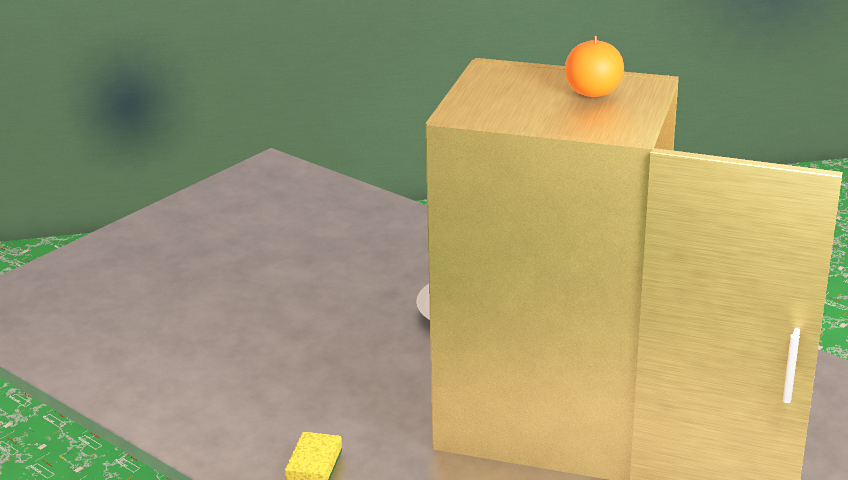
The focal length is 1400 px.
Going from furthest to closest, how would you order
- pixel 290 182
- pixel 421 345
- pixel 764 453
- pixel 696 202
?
pixel 290 182 > pixel 421 345 > pixel 764 453 > pixel 696 202

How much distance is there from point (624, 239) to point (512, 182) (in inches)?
6.55

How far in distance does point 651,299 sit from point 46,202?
121.76 inches

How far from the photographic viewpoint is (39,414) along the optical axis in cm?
374.0

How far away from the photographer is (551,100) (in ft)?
6.318

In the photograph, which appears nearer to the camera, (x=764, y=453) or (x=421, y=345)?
(x=764, y=453)

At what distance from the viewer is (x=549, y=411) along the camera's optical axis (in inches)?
79.63

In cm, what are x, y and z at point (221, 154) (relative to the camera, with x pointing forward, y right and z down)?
(458.0, -66.2, -28.0)

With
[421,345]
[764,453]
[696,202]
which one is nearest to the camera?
[696,202]

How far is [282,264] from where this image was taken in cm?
262.5

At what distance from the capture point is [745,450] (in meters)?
1.936

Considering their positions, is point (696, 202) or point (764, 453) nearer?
point (696, 202)

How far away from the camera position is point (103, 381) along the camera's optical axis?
2299mm

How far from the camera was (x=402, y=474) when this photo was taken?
2070mm

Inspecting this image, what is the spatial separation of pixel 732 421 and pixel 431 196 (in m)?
0.516

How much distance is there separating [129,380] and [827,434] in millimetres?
1113

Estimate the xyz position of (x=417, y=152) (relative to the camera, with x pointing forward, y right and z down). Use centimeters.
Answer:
(469.9, -2.2, -29.4)

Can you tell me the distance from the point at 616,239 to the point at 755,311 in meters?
0.203

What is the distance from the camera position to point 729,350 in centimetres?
187.0

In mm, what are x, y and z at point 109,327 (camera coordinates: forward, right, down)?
(2444, -549, 153)

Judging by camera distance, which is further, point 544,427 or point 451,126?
point 544,427

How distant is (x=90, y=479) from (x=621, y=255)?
2044 millimetres

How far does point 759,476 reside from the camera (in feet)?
6.391
